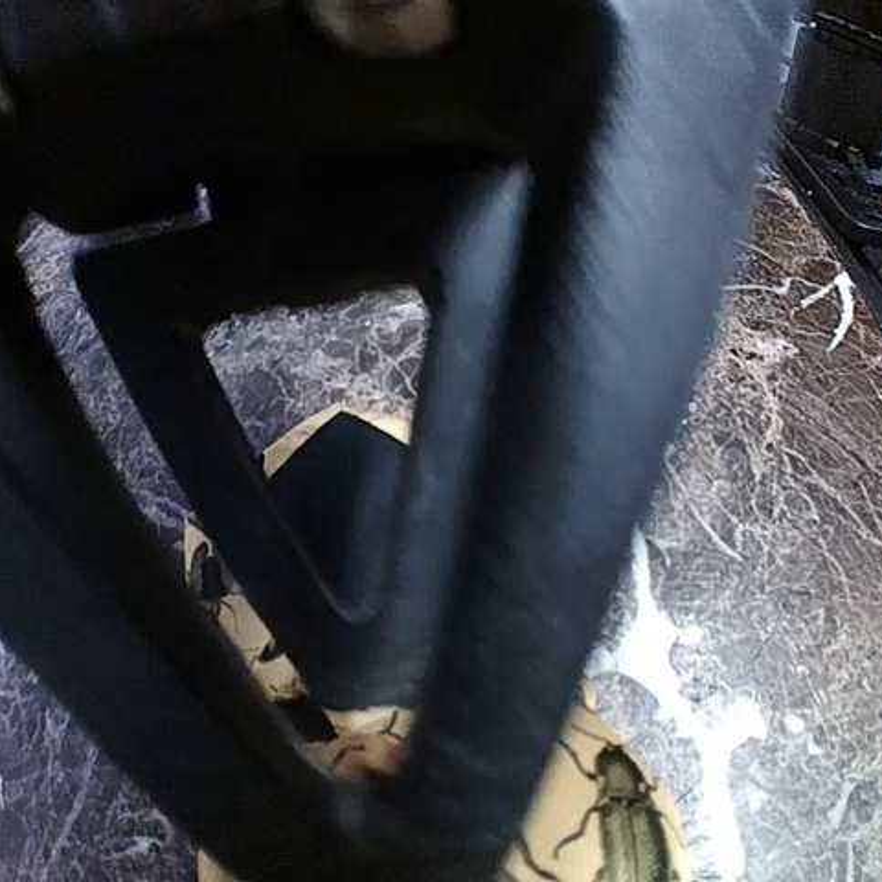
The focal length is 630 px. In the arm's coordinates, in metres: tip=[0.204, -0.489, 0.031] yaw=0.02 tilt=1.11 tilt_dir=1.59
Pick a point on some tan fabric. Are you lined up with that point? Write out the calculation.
Tan fabric: pixel (592, 827)
Going straight down, the gripper lands at: (438, 777)
Error right in the picture ≈ 0.019 m
Error up in the picture ≈ -0.011 m
Picture right, in the arm's axes = (cos(yaw), sin(yaw)) = (cos(0.02), sin(0.02)) = (1.000, 0.020)
Picture up, in the arm's axes = (-sin(yaw), cos(yaw)) = (-0.020, 1.000)
Move = error right × picture right + error up × picture up = 0.019 × (1.000, 0.020) + (-0.011) × (-0.020, 1.000) = (0.019, -0.011) m
Goal = tip + move = (0.204, -0.489) + (0.019, -0.011) = (0.223, -0.500) m
Distance to move = √(0.019² + (-0.011)²) = 0.022 m
Lined up (within 0.02 m)? 0.022 ≥ 0.02, so no
